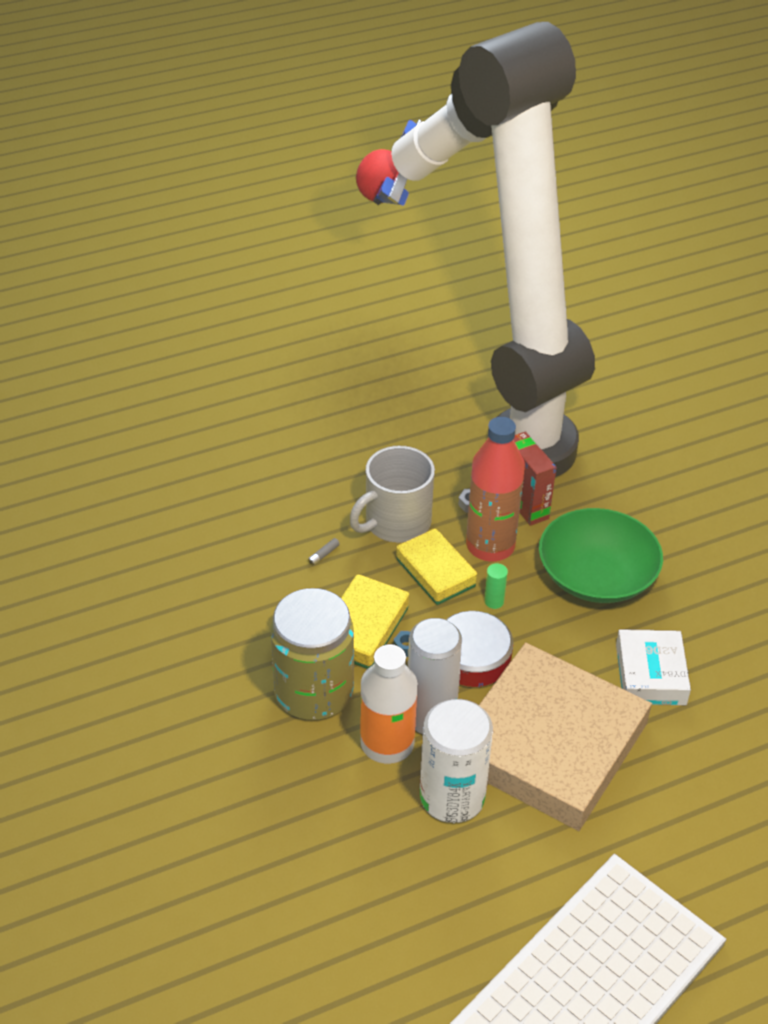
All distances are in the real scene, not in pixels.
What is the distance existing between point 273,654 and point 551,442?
0.492m

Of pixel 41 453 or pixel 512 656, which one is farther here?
pixel 41 453

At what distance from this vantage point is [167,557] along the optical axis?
5.570 ft

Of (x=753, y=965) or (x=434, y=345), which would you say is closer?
(x=753, y=965)

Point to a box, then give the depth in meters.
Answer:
[559,734], 1.483 meters

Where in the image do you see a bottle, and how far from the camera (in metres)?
(388, 707), 1.432 metres

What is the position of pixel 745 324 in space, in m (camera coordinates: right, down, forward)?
(0.504, -0.262, 2.027)

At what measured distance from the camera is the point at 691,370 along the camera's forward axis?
6.412ft

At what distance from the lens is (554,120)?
2.407 m

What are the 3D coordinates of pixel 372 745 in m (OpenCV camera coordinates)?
(-0.012, 0.239, 1.485)

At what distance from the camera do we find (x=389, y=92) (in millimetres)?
2463

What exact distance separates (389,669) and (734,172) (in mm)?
1256

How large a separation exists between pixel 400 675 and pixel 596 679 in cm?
23.5

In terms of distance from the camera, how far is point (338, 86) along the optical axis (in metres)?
2.475

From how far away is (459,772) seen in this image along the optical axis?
1.384 meters

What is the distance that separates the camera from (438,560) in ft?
5.472

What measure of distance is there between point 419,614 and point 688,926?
46.4cm

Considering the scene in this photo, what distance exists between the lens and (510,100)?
149.9 centimetres

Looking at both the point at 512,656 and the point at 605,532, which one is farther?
the point at 605,532
